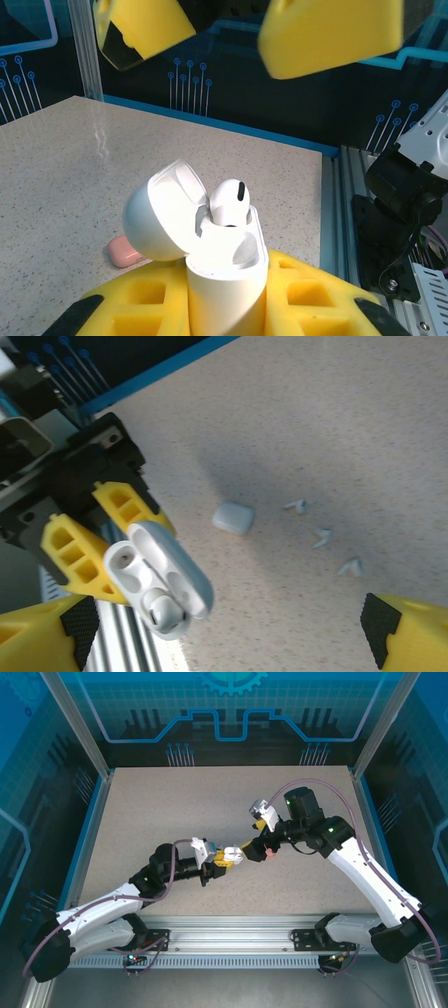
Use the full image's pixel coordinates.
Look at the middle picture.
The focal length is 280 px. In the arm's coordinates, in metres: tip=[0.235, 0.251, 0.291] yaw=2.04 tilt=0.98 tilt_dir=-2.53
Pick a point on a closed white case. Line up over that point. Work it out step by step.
Closed white case: at (233, 516)
Spot straight below the gripper: (277, 644)
Error right in the picture ~ -0.046 m
Error up in the picture ~ 0.169 m
Picture right, in the arm's axes = (cos(yaw), sin(yaw)) = (cos(2.04), sin(2.04)) = (-0.452, 0.892)
Picture up, in the arm's axes = (-sin(yaw), cos(yaw)) = (-0.892, -0.452)
Move = error right * picture right + error up * picture up = -0.046 * (-0.452, 0.892) + 0.169 * (-0.892, -0.452) = (-0.130, -0.117) m
Target = tip + move = (0.235, 0.251) + (-0.130, -0.117) = (0.105, 0.134) m
Length of the move = sqrt((-0.130)**2 + (-0.117)**2) = 0.175 m
Lined up already (within 0.02 m)? 0.175 >= 0.02, so no
